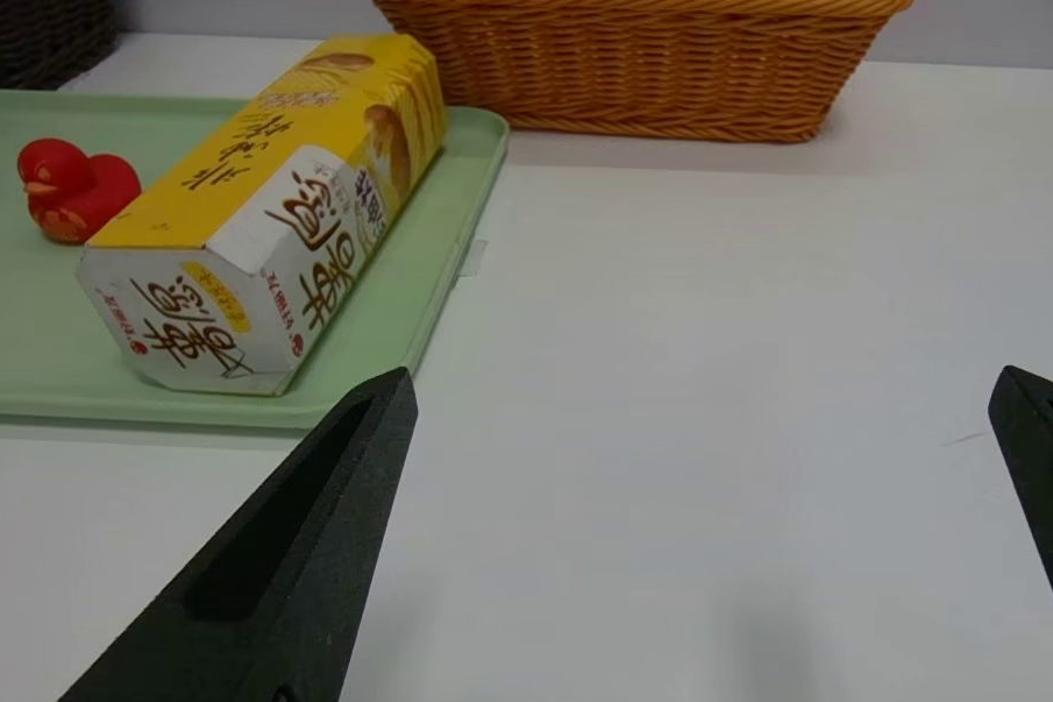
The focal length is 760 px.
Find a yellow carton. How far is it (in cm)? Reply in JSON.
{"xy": [218, 271], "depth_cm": 23.2}
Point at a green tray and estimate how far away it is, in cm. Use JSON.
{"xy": [1, 347], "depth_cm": 28.8}
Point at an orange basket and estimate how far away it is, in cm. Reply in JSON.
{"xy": [647, 68], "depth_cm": 40.8}
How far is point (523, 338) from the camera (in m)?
0.304
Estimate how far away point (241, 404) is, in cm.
26.6
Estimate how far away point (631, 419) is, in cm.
27.1
